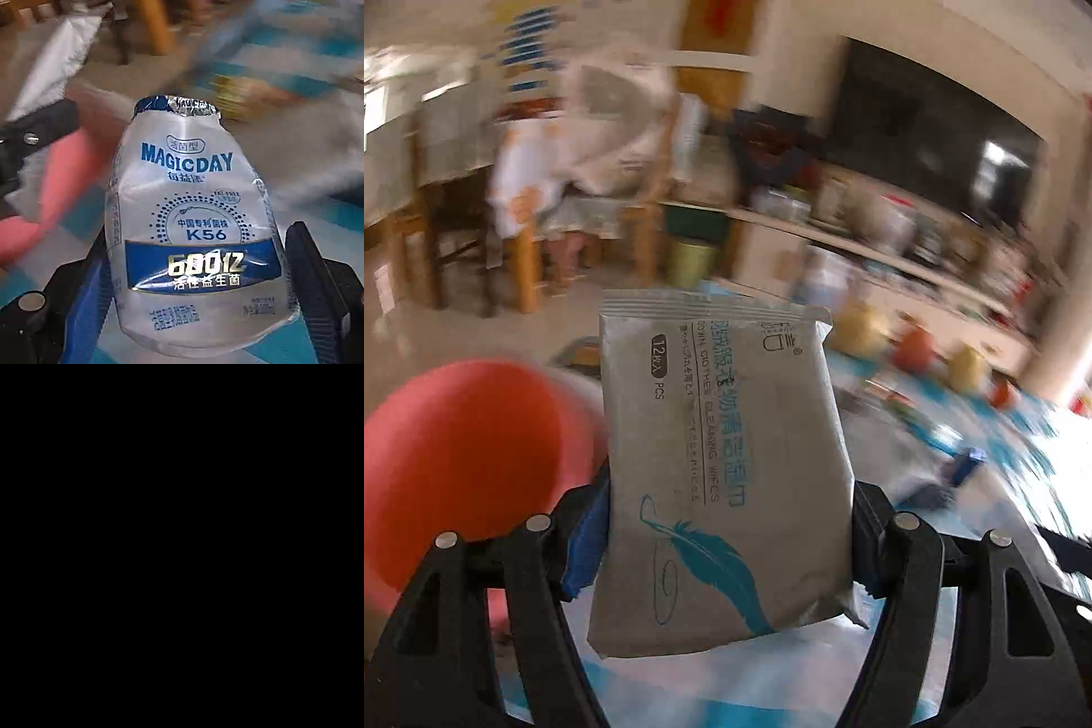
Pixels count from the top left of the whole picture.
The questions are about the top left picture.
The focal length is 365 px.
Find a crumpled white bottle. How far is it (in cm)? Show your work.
Position in the image: (191, 227)
Opposite edges: (105, 239), (272, 210)
Span in pixels = √((272 − 105)² + (239 − 210)²) = 169 px
Real span ≈ 5.2 cm
Distance from the camera = focal length × real span ÷ span in pixels = 365 × 5.2 ÷ 169 = 11.2 cm
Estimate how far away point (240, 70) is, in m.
0.442
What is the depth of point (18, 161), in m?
0.132
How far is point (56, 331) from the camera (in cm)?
6.7
